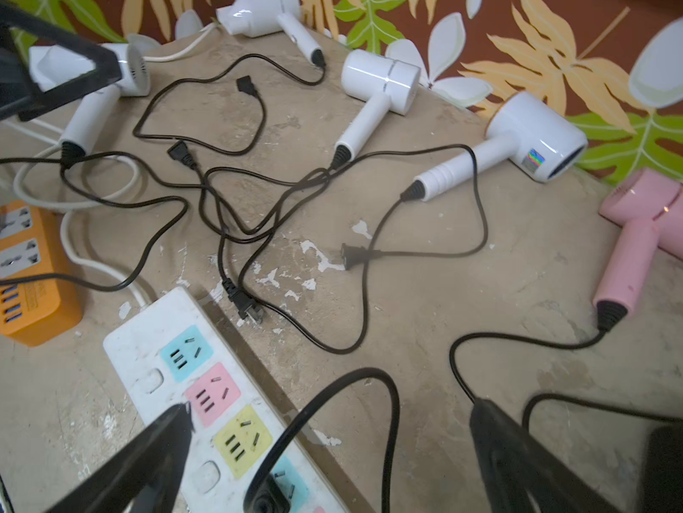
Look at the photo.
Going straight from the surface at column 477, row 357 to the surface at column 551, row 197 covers 10.7 inches.
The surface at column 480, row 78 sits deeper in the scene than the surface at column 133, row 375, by 11.5 inches.
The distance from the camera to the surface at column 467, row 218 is 15.4 inches.
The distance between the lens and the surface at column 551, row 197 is 16.8 inches.
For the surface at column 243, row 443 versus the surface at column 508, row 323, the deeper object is the surface at column 508, row 323.
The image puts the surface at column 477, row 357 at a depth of 11.7 inches.
